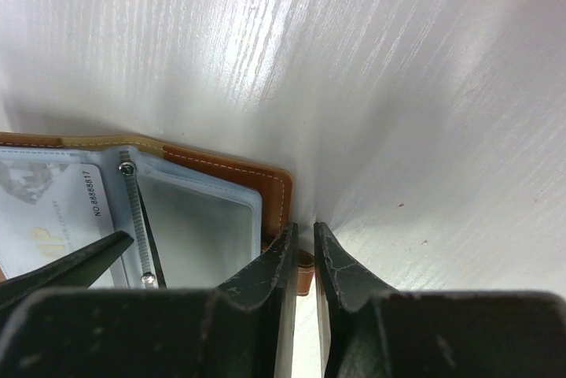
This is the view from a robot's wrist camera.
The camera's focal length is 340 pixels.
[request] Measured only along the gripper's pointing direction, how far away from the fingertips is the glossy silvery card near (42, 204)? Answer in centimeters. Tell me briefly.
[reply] Close to 1.0 centimetres.
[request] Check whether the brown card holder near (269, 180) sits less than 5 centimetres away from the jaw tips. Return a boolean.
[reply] True
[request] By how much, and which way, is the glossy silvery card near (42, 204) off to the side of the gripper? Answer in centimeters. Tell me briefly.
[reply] 11.8 centimetres to the left, more or less.
